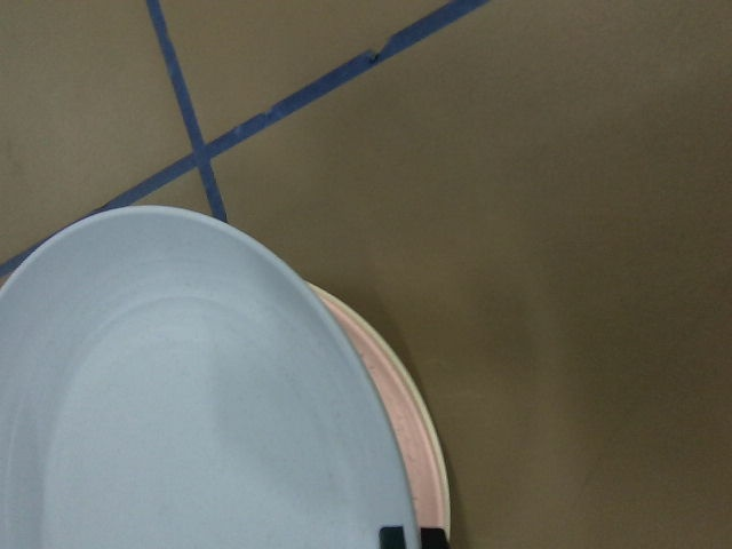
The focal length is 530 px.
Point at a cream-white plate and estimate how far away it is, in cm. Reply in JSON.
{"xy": [435, 463], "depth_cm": 25.3}
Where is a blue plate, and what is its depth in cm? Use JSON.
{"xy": [173, 400], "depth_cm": 20.0}
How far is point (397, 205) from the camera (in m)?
0.278
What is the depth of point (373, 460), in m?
0.168
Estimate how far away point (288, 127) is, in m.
0.302
